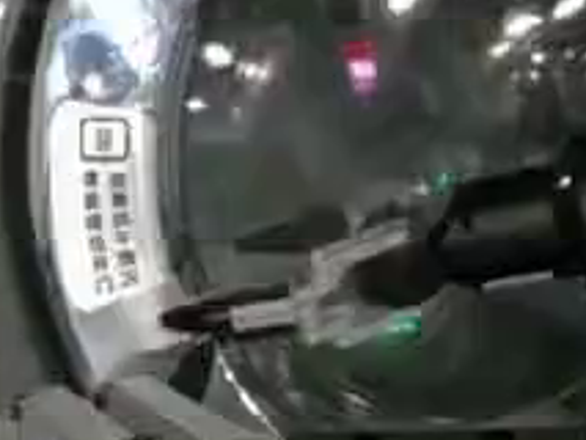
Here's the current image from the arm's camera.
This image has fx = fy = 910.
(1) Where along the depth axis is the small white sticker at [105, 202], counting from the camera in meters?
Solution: ~0.473 meters.
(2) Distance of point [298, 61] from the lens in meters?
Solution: ~0.533 meters.
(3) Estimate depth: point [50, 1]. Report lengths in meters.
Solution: ~0.471 meters.
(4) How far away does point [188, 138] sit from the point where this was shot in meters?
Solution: ~0.504 meters.
